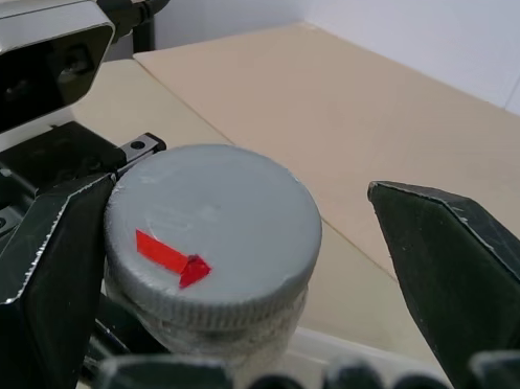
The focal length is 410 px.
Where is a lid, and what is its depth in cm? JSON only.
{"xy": [216, 226], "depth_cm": 8.8}
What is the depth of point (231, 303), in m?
0.075
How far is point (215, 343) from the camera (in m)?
0.080
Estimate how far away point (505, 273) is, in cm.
6.1
